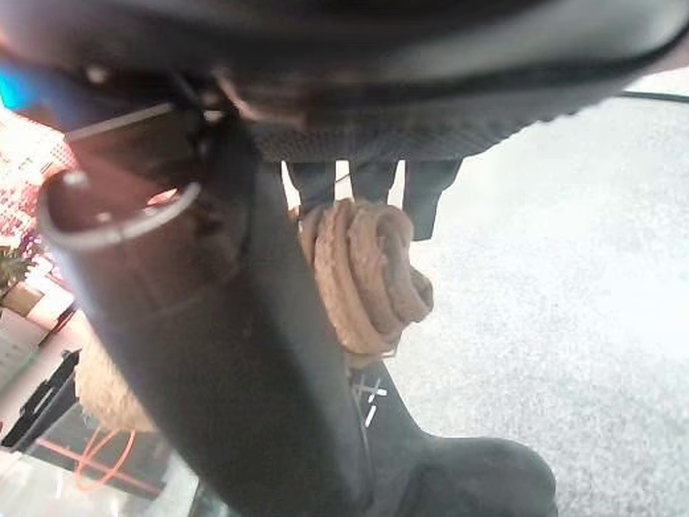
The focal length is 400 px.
Estimate, in the real 3D scene, the distance from pixel <249, 82> to pixel <644, 259>.
61.0 cm
I'd like the distance from the camera to pixel <249, 82>.
5.4 cm
Am I right that pixel <639, 238> is closer to the camera than pixel <172, 382>, or not?
No
Along the viewing direction, how far away is pixel <501, 349>?
55.4 cm
dist pixel <172, 382> to pixel <639, 238>?
63.6 cm
